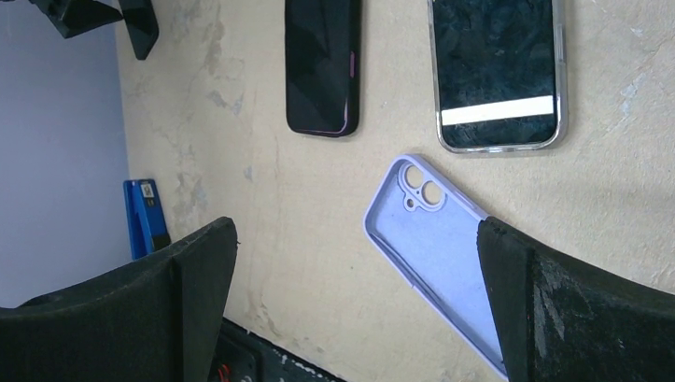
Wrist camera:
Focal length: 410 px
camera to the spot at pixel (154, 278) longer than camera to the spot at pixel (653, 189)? Nope
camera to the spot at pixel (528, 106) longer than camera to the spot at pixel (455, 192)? Nope
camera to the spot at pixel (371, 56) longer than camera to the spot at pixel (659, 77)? Yep
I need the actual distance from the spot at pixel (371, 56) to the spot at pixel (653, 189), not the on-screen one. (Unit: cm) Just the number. 19
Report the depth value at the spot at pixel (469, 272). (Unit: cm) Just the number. 26
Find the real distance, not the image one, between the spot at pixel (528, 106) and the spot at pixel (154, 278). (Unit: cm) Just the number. 20
